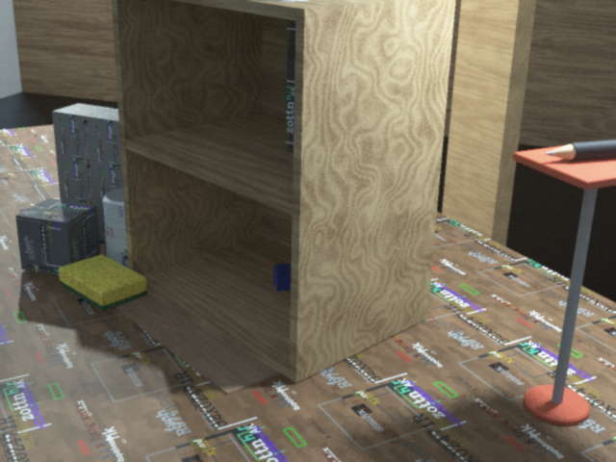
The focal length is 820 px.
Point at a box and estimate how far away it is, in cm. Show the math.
Position in the image: (57, 235)
Endpoints: (18, 239), (99, 233)
Size in the image = √((99 − 18)² + (239 − 233)²) = 81 px
Real size ≈ 11.3 cm
Depth = focal length × real size / size in the image = 820 × 11.3 / 81 = 114.4 cm
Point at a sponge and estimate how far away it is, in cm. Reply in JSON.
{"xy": [103, 282], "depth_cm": 109.5}
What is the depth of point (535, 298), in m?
1.148
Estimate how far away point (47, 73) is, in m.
5.197
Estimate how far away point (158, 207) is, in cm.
114.0
